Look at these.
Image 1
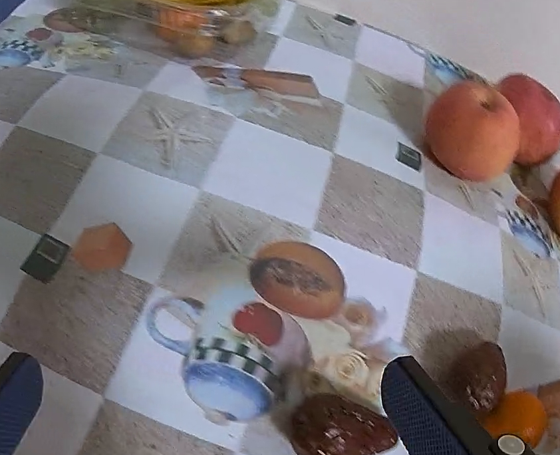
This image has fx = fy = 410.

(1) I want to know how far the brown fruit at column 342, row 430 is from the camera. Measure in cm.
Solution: 15.9 centimetres
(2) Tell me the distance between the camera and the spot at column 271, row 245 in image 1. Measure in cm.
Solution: 22.3 centimetres
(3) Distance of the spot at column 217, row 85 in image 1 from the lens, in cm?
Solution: 27.8 centimetres
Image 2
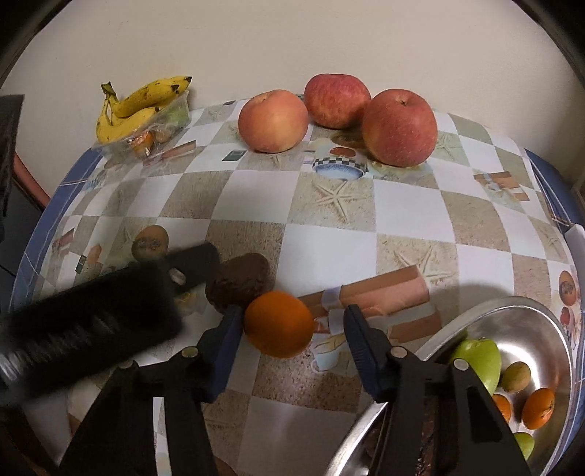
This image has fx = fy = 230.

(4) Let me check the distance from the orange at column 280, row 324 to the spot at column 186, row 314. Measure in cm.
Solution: 8.7 centimetres
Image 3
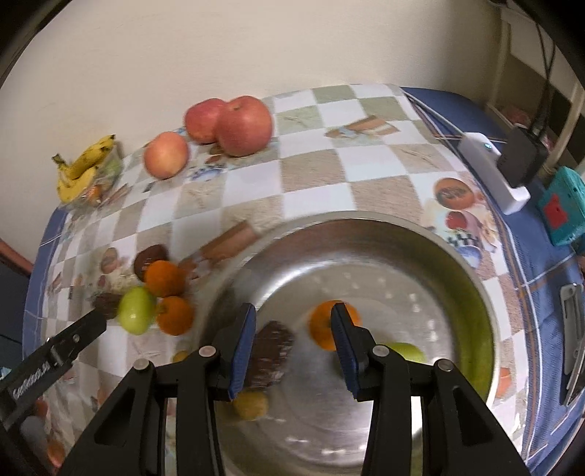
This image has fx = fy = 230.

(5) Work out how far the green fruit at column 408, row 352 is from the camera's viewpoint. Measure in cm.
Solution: 11.9 centimetres
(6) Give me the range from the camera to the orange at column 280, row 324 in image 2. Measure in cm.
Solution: 10.7 centimetres
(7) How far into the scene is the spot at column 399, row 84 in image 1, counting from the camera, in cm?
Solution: 33.2 centimetres
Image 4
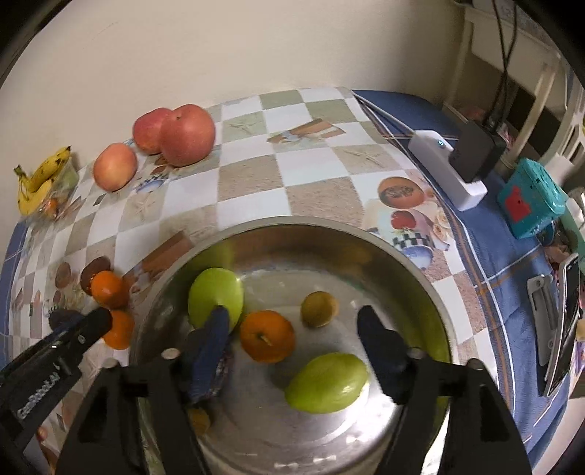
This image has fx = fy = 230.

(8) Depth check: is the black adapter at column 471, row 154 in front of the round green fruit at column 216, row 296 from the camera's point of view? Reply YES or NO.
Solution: NO
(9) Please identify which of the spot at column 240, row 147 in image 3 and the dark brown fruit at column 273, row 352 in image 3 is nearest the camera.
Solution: The dark brown fruit at column 273, row 352 in image 3
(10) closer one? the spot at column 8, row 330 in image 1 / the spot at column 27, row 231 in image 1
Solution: The spot at column 8, row 330 in image 1
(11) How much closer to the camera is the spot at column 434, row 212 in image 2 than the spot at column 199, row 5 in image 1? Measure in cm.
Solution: 8.1 centimetres
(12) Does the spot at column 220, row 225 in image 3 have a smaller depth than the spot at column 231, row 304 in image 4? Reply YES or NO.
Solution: NO
